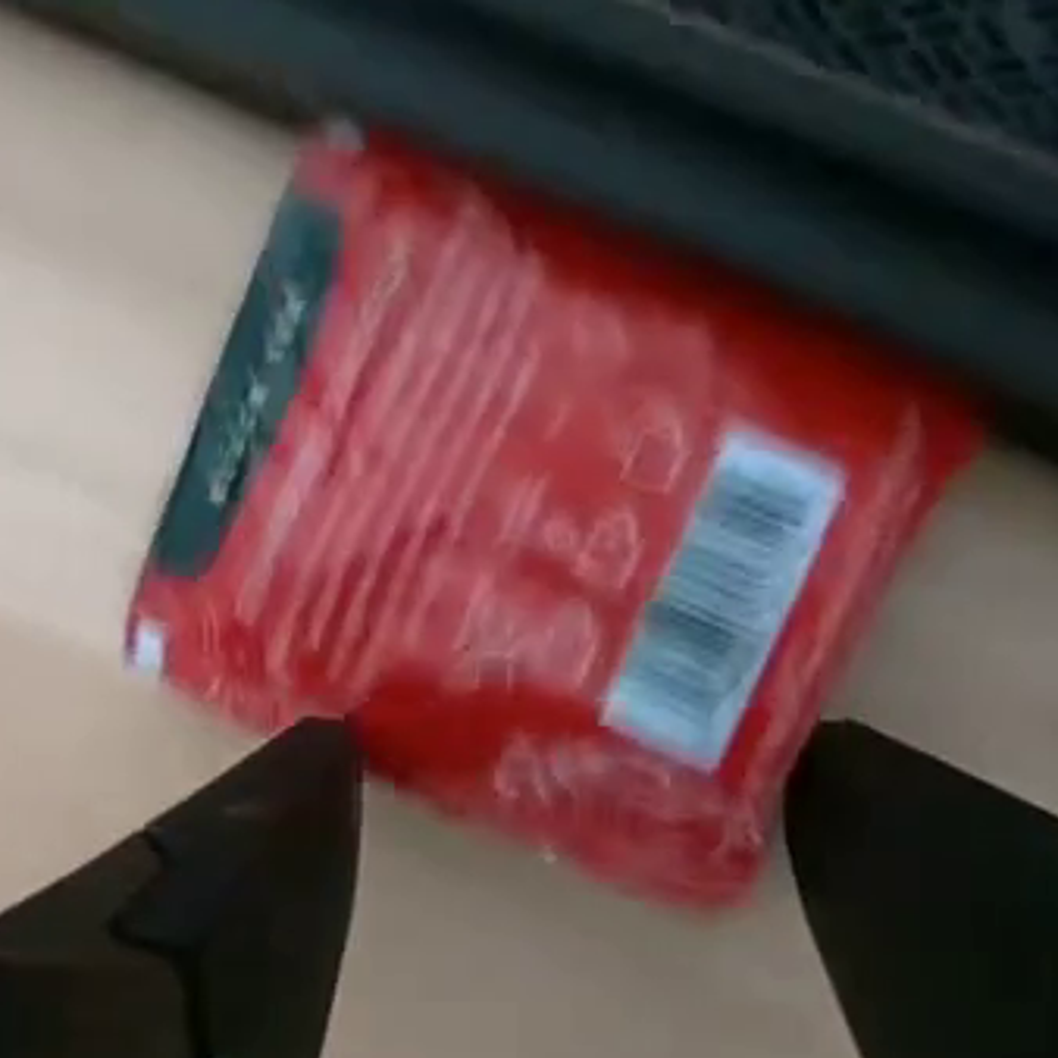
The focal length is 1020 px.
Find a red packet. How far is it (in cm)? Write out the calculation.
Position in the image: (564, 474)
Edge pixels: (213, 382), (843, 652)
Apparent size = sqrt((843 - 213)**2 + (652 - 382)**2) = 685 px
Actual size ~ 7.0 cm
Depth = focal length * actual size / apparent size = 1020 * 7.0 / 685 = 10.4 cm
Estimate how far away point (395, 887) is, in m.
0.11
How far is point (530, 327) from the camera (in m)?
0.10
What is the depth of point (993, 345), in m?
0.09
